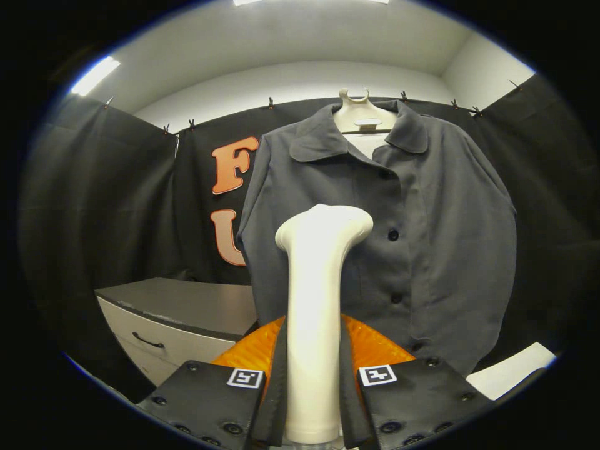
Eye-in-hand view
Q: Which one is more distant from the lens: the grey-topped cabinet seen at 176,313 or the dark grey buttoned shirt seen at 407,237?
[1] the grey-topped cabinet
[2] the dark grey buttoned shirt
A: 1
Q: The spot at pixel 384,222: how much farther than the white garment steamer seen at 315,300?
[1] 50 millimetres
[2] 84 millimetres
[3] 244 millimetres
[4] 143 millimetres
A: 4
Q: What distance separates the grey-topped cabinet seen at 176,313 from the white garment steamer seen at 315,300?
[1] 617 millimetres
[2] 1694 millimetres
[3] 1023 millimetres
[4] 372 millimetres
A: 4
Q: Say the depth of the spot at pixel 233,114.
[1] 1092 millimetres
[2] 347 millimetres
[3] 615 millimetres
A: 1
Q: Camera-to-spot at pixel 366,202 range?
[1] 136 millimetres
[2] 519 millimetres
[3] 266 millimetres
A: 3
Q: Depth-wise, how much farther is the spot at pixel 194,154 than the spot at pixel 450,286?
[1] 857 millimetres
[2] 507 millimetres
A: 1
